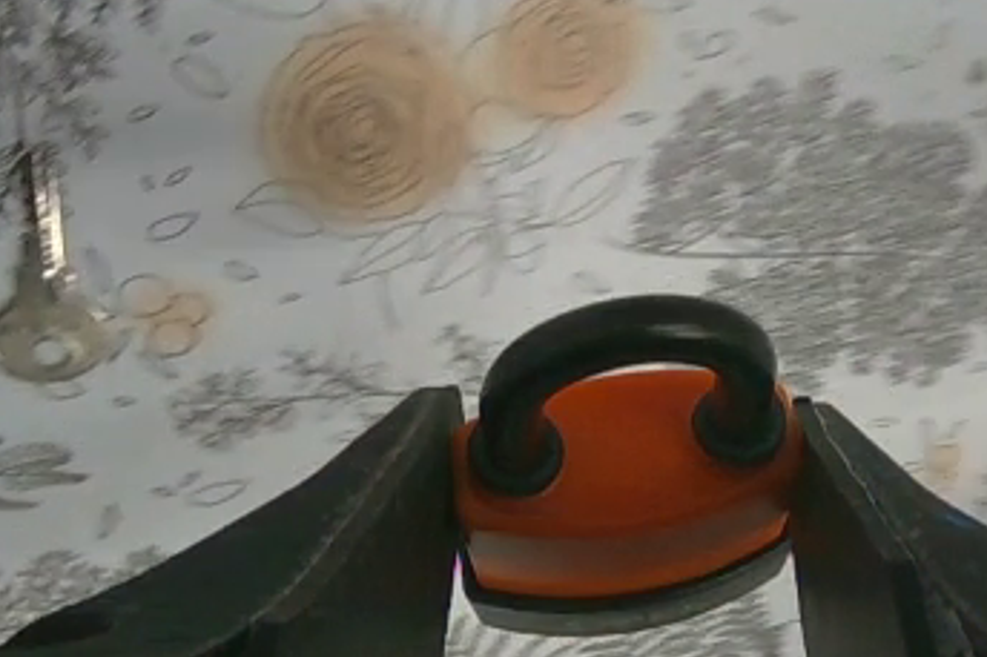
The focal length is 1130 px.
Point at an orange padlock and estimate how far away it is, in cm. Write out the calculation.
Position in the image: (624, 486)
Opposite edges: (458, 478), (798, 449)
Size in pixels = √((798 − 458)² + (478 − 449)²) = 341 px
Physical size ≈ 3.9 cm
Depth = focal length × physical size / size in pixels = 1130 × 3.9 / 341 = 12.9 cm
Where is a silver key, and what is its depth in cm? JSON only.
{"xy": [50, 334], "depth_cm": 20.1}
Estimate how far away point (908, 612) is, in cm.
8.3
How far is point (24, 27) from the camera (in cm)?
18.1
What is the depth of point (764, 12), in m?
0.237
